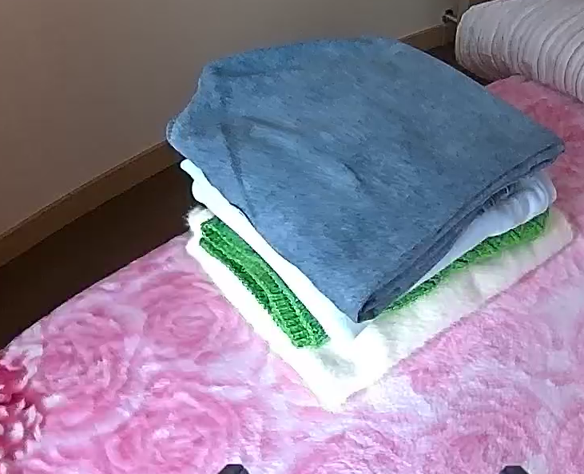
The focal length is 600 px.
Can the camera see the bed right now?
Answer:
Yes.
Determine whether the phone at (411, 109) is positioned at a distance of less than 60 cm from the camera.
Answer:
Not in this picture.
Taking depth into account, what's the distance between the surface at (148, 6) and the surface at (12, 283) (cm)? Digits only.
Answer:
71.3
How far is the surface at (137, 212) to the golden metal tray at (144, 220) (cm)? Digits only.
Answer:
Can't see any golden metal tray.
